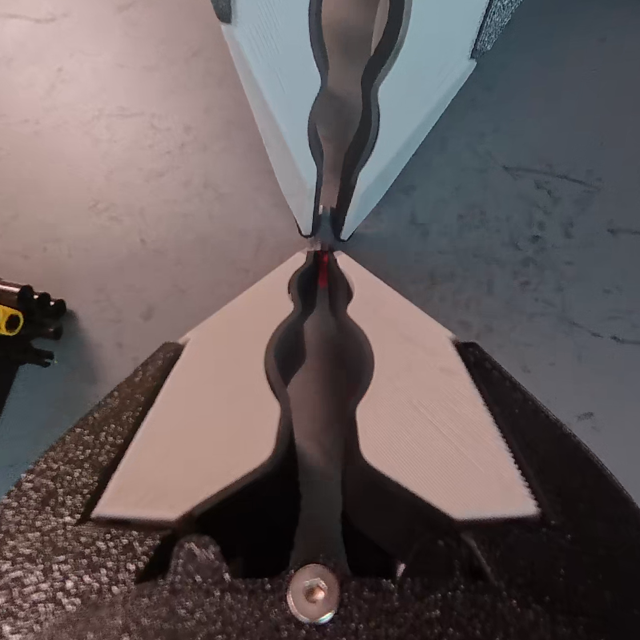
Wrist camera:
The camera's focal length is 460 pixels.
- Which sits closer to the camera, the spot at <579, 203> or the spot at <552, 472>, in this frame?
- The spot at <552, 472> is nearer.
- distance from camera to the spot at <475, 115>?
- 16.5 centimeters.
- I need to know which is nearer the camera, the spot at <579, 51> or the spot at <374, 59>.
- The spot at <374, 59>.
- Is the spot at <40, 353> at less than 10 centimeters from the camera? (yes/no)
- No.
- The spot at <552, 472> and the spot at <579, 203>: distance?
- Approximately 12.0 centimeters.
